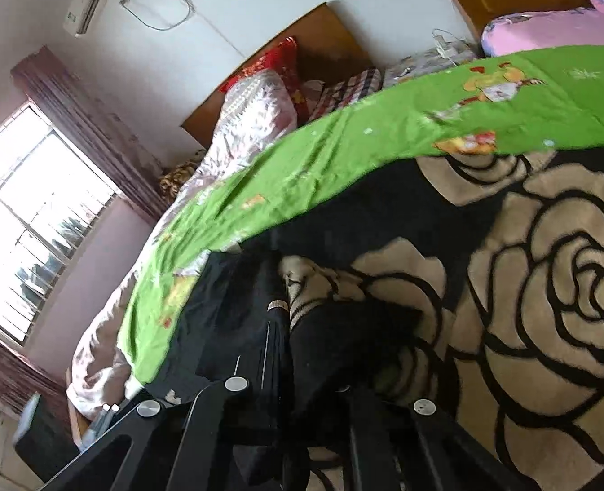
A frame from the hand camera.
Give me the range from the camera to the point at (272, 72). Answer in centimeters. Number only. 118.0
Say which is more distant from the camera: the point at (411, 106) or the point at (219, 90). point at (219, 90)
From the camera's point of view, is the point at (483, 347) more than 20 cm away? no
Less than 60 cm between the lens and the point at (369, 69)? no
